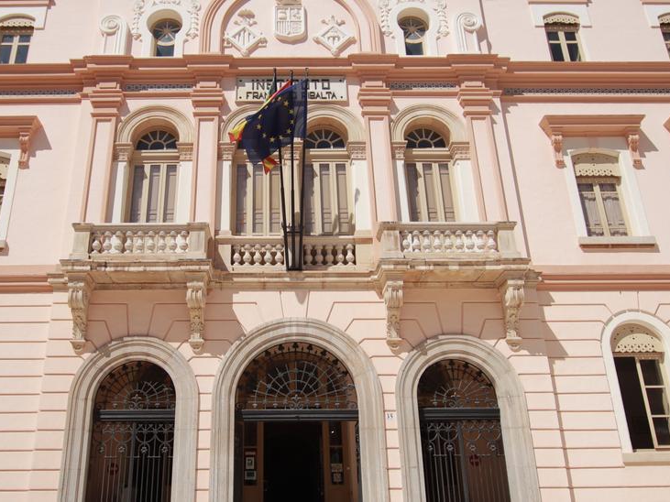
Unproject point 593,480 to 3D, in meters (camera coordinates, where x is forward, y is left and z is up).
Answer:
(10.36, -4.29, -3.85)

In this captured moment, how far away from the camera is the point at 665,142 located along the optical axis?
13385mm

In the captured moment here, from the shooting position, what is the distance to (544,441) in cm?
1038

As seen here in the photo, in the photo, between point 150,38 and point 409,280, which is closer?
point 409,280

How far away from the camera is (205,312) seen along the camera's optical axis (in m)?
10.5

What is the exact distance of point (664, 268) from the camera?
39.4 feet

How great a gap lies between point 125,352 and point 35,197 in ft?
13.1

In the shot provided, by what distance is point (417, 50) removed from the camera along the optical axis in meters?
14.2

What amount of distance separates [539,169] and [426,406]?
18.4 ft

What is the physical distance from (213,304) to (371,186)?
4.00 m

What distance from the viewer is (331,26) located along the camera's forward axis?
1405 cm

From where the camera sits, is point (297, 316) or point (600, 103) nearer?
point (297, 316)

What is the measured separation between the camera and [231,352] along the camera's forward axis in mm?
10313

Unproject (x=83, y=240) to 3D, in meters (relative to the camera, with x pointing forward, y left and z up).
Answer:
(10.28, 4.59, 0.19)

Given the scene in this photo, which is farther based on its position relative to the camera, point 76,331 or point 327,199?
point 327,199

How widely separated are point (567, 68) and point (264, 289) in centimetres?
858

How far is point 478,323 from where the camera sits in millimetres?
11028

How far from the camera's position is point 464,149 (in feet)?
41.7

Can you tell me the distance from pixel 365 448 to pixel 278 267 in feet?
11.6

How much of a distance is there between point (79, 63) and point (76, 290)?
5594 mm

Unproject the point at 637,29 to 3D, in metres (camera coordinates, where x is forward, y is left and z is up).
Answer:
(14.98, -7.21, 5.33)
